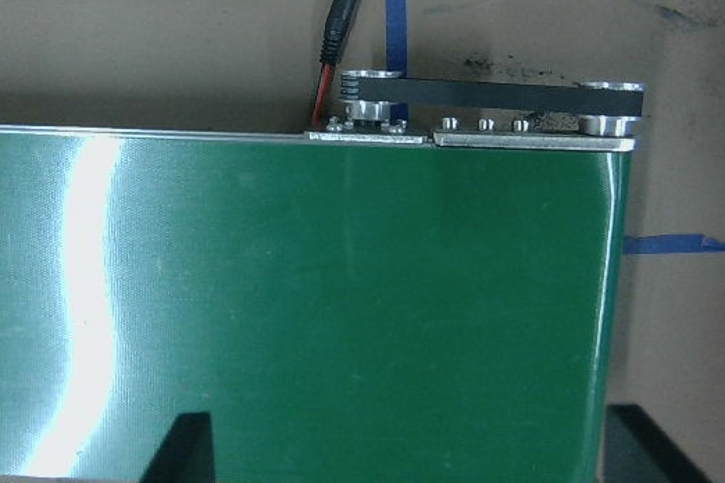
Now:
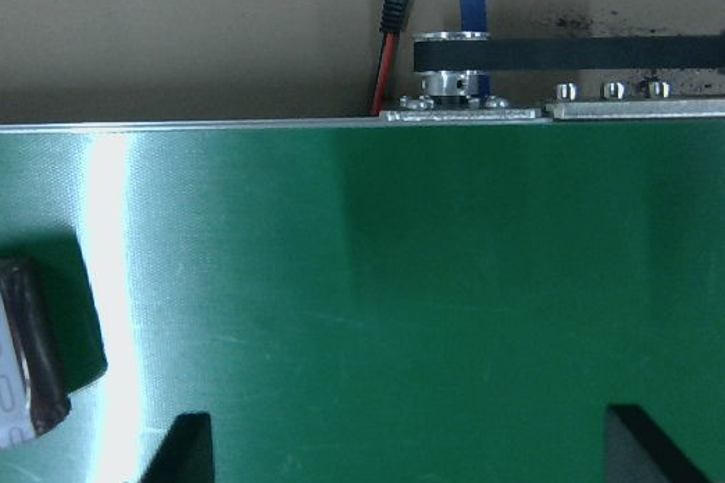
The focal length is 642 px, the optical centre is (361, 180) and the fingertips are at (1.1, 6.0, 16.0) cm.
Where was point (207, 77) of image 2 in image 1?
[179, 90]
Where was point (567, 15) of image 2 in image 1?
[472, 57]
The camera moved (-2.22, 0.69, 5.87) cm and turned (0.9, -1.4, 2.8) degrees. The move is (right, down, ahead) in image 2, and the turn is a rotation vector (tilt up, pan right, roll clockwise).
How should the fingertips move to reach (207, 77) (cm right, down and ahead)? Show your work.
Match in image 1: (179, 90)
Lens distortion: small
Corrected for the turn = (179, 90) rotated by (-0.9, 1.4, -2.8) degrees = (192, 109)
Shift in y = 109 − 77 = 32 px
Pixels from centre = 109 − 180 = -71 px
Depth = (focal length × move down − pixels from centre × move ahead) / shift = (642 × 0.69 − (-71) × 5.87) / 32 = (442.98 − (-416.77)) / 32 = 859.75 / 32 = 26.9 cm
Right of the camera = (x − centre x) × depth / focal length = (207 − 361) × 26.9 / 642 = -6.5 cm
Down from the camera = (y − centre y) × depth / focal length = (77 − 180) × 26.9 / 642 = -4.3 cm
From the fingertips = (right, down, depth) − fingertips = (-6.5, -4.3, 26.9) − (1.1, 6.0, 16.0) = (-7.6, -10.3, 10.9) cm
Would the fingertips close on that exact spot? no
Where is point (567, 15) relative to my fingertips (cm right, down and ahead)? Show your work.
Match in image 1: (472, 57)
Lens distortion: small
Corrected for the turn = (472, 57) rotated by (-0.9, 1.4, -2.8) degrees = (482, 61)
Shift in x = 482 − 567 = -85 px
Pixels from centre = 482 − 361 = 121 px
Depth = (focal length × move right − pixels from centre × move ahead) / shift = (642 × (-2.22) − 121 × 5.87) / (-85) = (-1425.24 − 710.27) / (-85) = -2135.51 / (-85) = 25.1 cm
Right of the camera = (x − centre x) × depth / focal length = (567 − 361) × 25.1 / 642 = 8.1 cm
Down from the camera = (y − centre y) × depth / focal length = (15 − 180) × 25.1 / 642 = -6.5 cm
From the fingertips = (right, down, depth) − fingertips = (8.1, -6.5, 25.1) − (1.1, 6.0, 16.0) = (7.0, -12.5, 9.1) cm
Would the fingertips close on that exact spot? no
